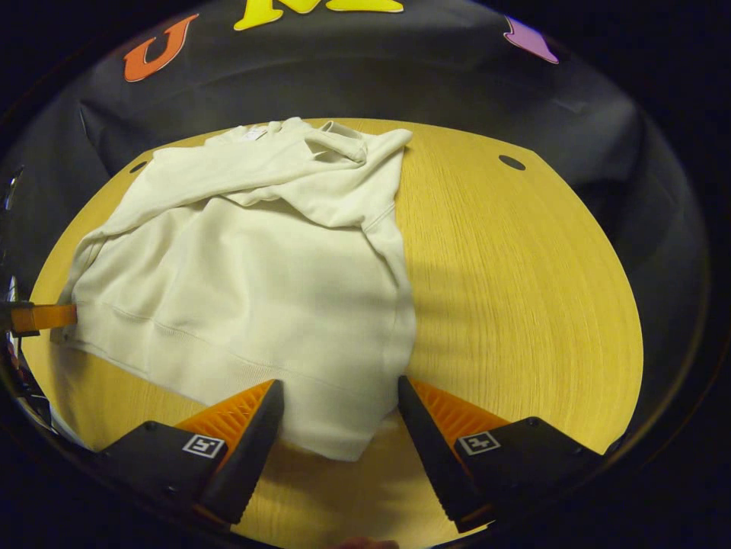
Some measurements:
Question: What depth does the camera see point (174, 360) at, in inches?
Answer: 5.0

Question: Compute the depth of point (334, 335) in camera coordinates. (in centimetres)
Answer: 15.1

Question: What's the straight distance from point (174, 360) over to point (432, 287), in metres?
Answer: 0.205

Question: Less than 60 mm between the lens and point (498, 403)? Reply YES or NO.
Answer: NO

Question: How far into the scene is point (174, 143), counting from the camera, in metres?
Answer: 0.427

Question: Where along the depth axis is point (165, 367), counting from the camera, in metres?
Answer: 0.121

